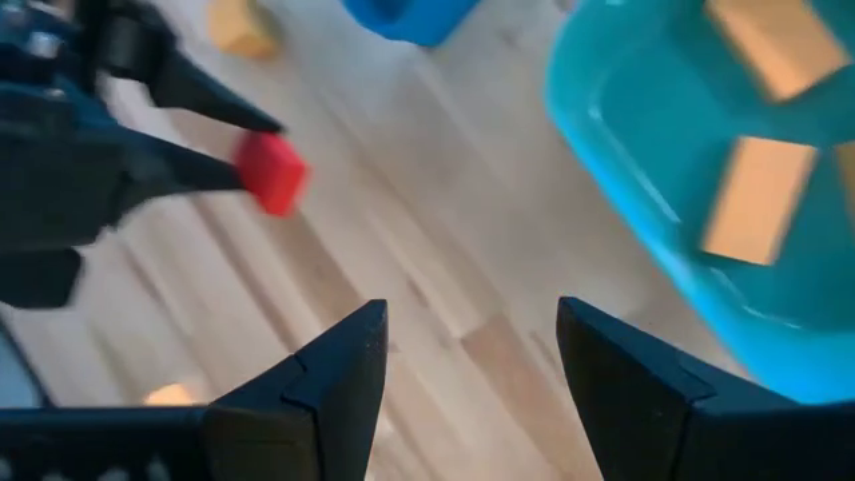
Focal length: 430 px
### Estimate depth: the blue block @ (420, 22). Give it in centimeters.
23.5

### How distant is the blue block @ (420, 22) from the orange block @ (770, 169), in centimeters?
19.5

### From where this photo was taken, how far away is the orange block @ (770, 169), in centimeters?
21.2

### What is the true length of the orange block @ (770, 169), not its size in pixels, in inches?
2.4

